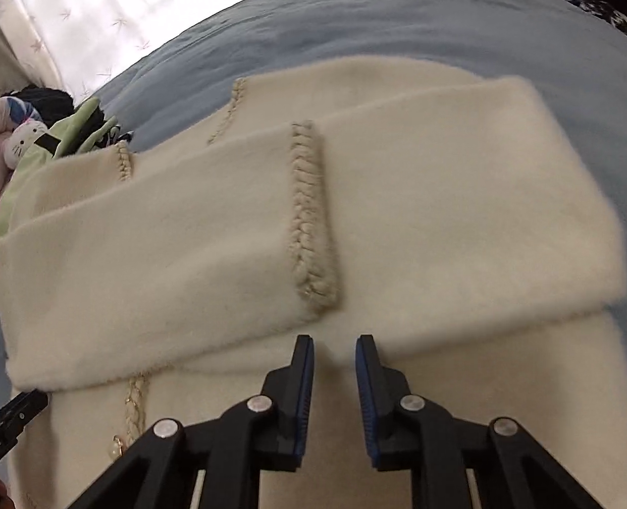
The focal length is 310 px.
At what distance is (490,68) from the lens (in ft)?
0.68

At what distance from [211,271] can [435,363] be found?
0.373 feet

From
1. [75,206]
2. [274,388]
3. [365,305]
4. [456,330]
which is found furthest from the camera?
[75,206]

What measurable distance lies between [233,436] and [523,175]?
170mm

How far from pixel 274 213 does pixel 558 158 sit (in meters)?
0.16

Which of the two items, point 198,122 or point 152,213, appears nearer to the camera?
point 152,213

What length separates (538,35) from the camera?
0.21m

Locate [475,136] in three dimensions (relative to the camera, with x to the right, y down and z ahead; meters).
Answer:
(0.096, -0.072, 0.158)

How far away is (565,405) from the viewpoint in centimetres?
8.0

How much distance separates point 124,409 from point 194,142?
0.24 m

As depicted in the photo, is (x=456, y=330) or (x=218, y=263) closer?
(x=456, y=330)

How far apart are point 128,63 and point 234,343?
1.28m

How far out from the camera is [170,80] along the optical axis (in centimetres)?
44.3

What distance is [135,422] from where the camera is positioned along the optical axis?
13.8 centimetres

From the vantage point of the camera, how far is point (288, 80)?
0.26 m

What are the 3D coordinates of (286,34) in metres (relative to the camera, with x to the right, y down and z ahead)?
(-0.046, -0.338, 0.386)

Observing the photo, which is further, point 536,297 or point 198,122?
point 198,122

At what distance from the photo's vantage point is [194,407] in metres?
0.13

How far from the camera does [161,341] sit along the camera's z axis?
15.0 centimetres

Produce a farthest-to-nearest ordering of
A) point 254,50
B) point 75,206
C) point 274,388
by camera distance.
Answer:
point 254,50, point 75,206, point 274,388

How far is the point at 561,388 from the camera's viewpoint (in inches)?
3.34

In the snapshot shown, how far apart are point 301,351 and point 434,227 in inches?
3.38

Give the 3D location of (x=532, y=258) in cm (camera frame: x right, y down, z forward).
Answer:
(9.5, 0.1, 11.1)
